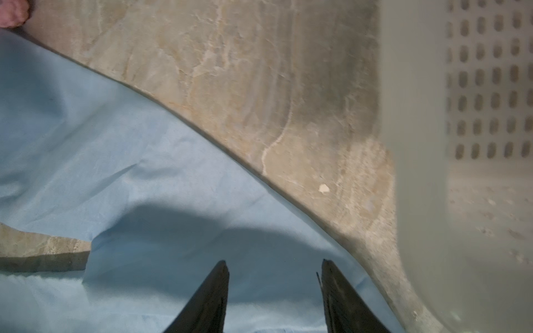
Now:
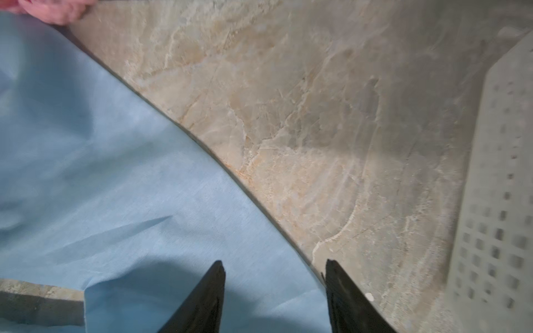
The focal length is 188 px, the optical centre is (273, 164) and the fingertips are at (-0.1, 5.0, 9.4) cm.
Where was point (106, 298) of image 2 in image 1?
[107, 244]
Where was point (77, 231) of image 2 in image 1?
[63, 188]
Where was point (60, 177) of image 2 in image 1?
[45, 150]
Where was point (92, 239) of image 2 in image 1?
[78, 194]
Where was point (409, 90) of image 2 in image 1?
out of view
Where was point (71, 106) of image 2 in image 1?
[41, 93]
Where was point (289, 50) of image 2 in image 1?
out of view
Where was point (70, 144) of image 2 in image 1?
[48, 124]
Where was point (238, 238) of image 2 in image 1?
[195, 168]
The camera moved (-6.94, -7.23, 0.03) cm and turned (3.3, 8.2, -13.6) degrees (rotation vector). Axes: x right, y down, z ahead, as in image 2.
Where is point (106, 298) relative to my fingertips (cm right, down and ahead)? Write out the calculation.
Match in image 1: (107, 244)
Lens distortion: small
Without the rotation = (107, 244) rotated by (-3.3, -8.2, 13.6) degrees = (27, 218)
Disparity in y = 218 - 298 = -80 px
Pixels from centre = 218 - 164 = 54 px
Depth = (focal length * move down - pixels from centre * move ahead) / disparity = (188 * (-7.23) - 54 * 0.03) / (-80) = (-1359.24 - 1.62) / (-80) = -1360.86 / (-80) = 17.0 cm
Right of the camera: about -15.3 cm
Down from the camera: about 11.5 cm
From the fingertips = (right, down, depth) - fingertips = (-15.3, 11.5, 17.0) - (-0.1, 5.0, 9.4) = (-15.2, 6.5, 7.6) cm
Between the fingers? no
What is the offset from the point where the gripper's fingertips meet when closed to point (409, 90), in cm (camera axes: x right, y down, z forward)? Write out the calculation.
Match in image 1: out of view, so can't triangulate
Depth: about 16.2 cm
Right of the camera: about 11.8 cm
Down from the camera: about -6.0 cm
From the fingertips = (right, down, depth) - fingertips = (11.8, -6.0, 16.2) - (-0.1, 5.0, 9.4) = (11.9, -11.0, 6.8) cm
Between the fingers? no
